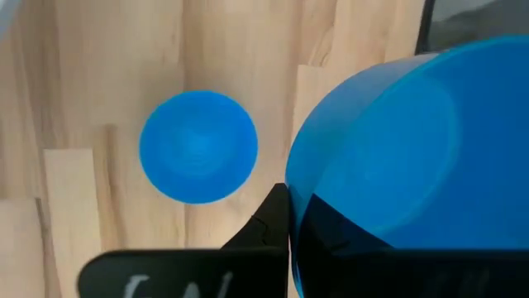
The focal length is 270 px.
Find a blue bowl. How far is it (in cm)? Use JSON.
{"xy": [199, 135], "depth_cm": 31.1}
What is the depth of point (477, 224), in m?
0.131
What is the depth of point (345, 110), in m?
0.085
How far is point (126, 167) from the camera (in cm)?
29.5
